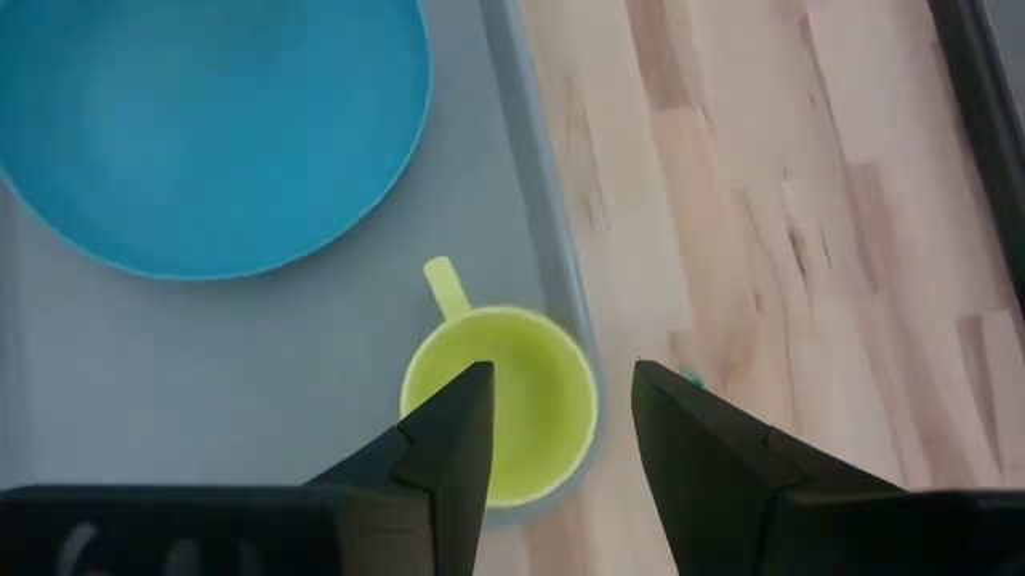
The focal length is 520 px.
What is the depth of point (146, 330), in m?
0.30
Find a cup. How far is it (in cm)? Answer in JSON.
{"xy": [546, 389], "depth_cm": 29.2}
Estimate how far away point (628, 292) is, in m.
0.34
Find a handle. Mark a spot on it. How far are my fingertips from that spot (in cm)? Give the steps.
Where the fingertips would meet: at (564, 379), depth ≈ 10.9 cm
Handle: at (442, 279), depth ≈ 24.6 cm
Ahead = object depth - fingertip depth = 24.6 - 10.9 = 13.7 cm
Right of the fingertips ≈ -4.4 cm
Down from the fingertips ≈ -2.4 cm
Distance = sqrt(ahead^2 + right^2 + down^2) = sqrt(13.7^2 + (-4.4)^2 + (-2.4)^2) = 14.6 cm
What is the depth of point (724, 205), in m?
0.35
